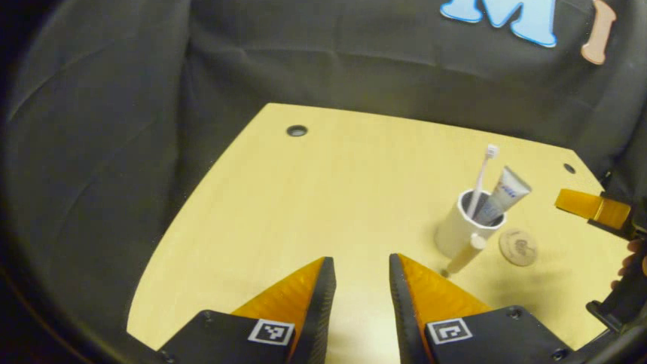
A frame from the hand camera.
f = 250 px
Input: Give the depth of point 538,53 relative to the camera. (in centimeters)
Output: 41.4 cm
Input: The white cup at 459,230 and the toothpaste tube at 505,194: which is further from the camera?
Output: The white cup
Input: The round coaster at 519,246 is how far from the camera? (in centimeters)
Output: 33.6 cm
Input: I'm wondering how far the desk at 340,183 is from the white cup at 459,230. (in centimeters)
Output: 26.5 cm
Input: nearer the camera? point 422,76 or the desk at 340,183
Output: The desk at 340,183
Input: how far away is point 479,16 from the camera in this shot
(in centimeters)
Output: 42.0 cm
